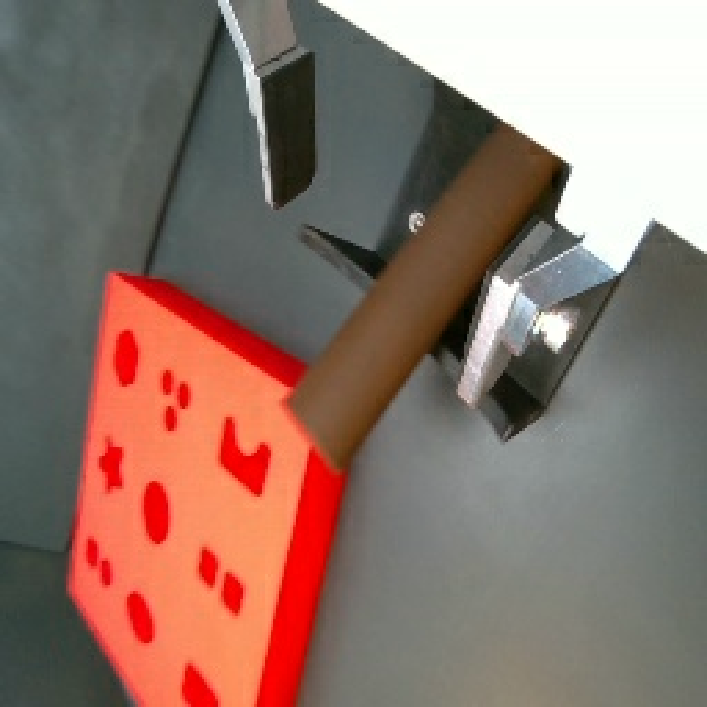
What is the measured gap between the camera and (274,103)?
4.85 inches

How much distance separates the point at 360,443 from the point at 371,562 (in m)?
0.130

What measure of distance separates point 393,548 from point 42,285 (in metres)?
0.361

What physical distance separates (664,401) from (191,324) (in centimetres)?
27.4

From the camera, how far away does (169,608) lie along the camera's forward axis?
313 mm

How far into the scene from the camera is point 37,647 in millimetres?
430

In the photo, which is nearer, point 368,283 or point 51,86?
point 368,283

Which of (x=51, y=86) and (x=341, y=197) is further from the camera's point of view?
(x=51, y=86)

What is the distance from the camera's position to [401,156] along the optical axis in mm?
265

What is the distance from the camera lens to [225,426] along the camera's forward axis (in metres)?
0.283

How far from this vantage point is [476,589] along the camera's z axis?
239 millimetres

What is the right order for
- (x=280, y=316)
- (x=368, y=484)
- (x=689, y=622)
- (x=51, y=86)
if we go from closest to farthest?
(x=689, y=622)
(x=368, y=484)
(x=280, y=316)
(x=51, y=86)

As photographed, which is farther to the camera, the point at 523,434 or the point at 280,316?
the point at 280,316

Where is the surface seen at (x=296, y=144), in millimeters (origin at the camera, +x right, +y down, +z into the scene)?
(-15, -49, 133)

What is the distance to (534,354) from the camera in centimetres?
21.6

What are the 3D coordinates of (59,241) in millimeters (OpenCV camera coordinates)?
(-256, -77, 383)

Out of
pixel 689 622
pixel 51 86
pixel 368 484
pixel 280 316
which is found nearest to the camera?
pixel 689 622

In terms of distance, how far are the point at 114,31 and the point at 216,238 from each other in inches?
5.62

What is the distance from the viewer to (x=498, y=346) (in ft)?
0.388

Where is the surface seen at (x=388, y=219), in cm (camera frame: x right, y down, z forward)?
(2.6, -6.4, 26.8)

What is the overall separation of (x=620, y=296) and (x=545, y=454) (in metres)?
0.067

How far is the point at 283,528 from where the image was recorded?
252 mm

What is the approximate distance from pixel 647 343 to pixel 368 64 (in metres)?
0.201
